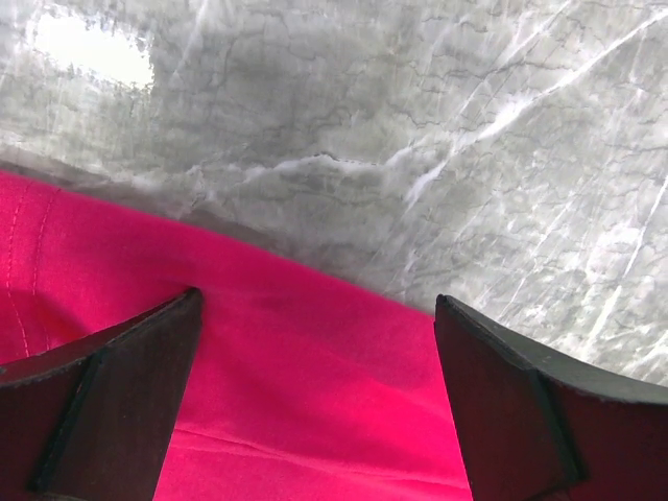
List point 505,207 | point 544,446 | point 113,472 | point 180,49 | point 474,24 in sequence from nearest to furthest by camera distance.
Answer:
point 544,446, point 113,472, point 180,49, point 474,24, point 505,207

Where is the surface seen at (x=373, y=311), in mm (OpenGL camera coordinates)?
(17, -24, -171)

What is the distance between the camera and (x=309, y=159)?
0.477 feet

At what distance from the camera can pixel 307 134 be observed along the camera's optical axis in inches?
5.59

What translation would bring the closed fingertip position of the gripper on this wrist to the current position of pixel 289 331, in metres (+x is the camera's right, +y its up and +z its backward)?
(-0.011, -0.013, -0.013)

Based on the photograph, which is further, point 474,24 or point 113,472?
point 474,24

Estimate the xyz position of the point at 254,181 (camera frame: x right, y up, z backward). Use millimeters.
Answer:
(-27, 25, -143)

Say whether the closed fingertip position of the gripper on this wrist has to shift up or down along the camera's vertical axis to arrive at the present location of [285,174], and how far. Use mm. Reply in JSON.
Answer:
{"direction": "up", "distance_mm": 46}

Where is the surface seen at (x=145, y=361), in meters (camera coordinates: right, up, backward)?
(-0.049, -0.028, -0.106)

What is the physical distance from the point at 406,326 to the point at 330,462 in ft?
0.25

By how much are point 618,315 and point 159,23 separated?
25.9cm

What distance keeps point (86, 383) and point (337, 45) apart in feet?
0.39

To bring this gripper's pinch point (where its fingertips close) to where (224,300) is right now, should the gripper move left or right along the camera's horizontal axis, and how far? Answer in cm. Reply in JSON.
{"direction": "left", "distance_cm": 3.4}

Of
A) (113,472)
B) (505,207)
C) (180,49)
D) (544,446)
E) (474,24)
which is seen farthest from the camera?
(505,207)

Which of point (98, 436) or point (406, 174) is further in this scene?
point (406, 174)

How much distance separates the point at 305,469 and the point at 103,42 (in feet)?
0.62

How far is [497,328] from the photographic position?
10.7cm

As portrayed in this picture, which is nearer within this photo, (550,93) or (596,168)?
(550,93)

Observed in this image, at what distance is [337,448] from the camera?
0.625 feet

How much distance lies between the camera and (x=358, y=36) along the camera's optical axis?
0.442 ft

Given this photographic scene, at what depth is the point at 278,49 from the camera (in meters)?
0.13

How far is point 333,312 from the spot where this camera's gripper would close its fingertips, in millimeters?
18

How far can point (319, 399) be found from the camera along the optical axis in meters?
0.18

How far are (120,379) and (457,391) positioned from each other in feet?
0.30

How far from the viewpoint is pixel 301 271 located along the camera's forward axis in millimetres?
158

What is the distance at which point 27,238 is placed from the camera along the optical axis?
128mm

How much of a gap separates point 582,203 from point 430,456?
145 millimetres
